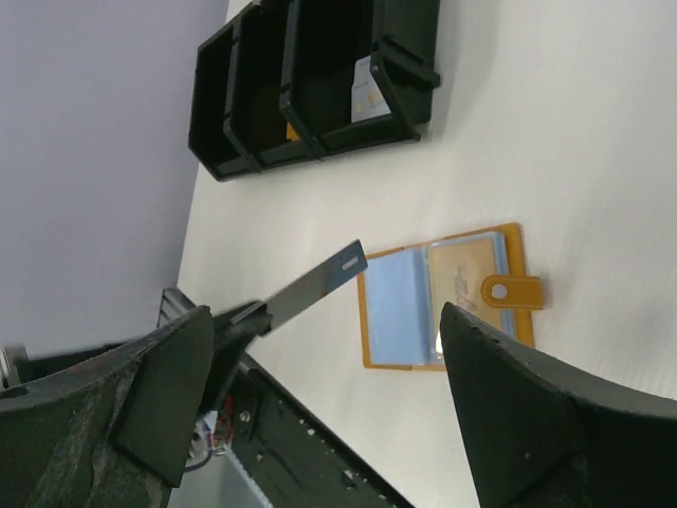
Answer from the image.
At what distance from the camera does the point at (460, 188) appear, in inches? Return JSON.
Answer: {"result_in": 12.8}
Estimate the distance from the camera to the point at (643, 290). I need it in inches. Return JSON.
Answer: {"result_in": 9.0}
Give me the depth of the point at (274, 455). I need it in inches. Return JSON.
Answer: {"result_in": 18.8}
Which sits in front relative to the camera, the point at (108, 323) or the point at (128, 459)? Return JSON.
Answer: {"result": "point at (128, 459)"}
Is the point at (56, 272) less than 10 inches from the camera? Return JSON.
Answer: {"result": false}
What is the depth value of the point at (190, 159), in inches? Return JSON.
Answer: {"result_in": 31.4}
